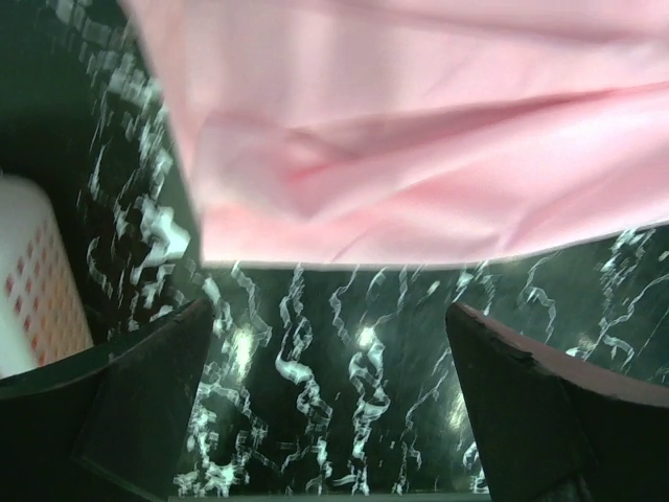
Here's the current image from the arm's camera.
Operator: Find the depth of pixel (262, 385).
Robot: Roughly 12.4 in.
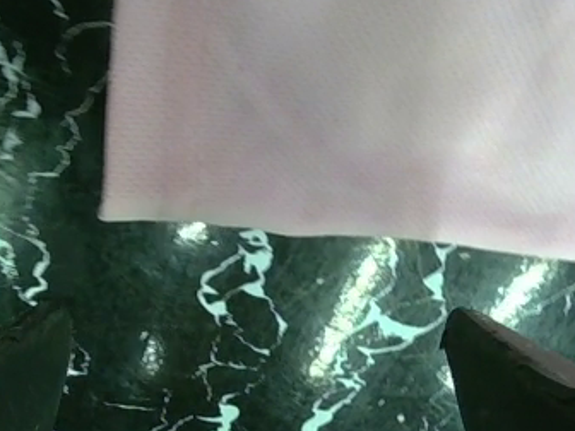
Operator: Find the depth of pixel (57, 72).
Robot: Roughly 5.0 in.
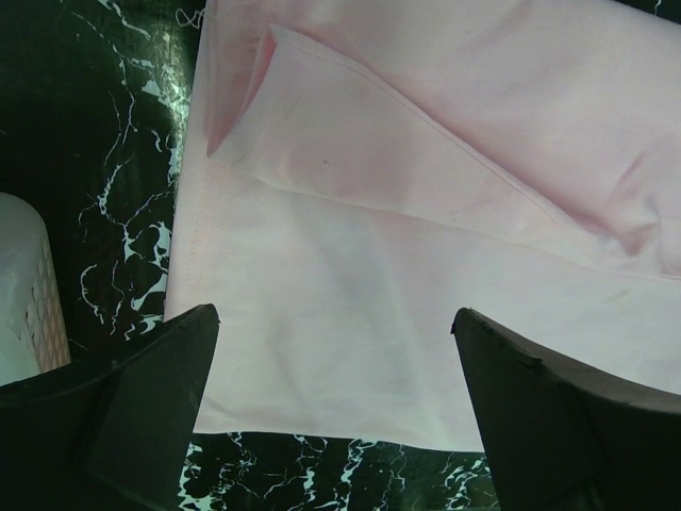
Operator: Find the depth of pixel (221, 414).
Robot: Roughly 11.3 in.
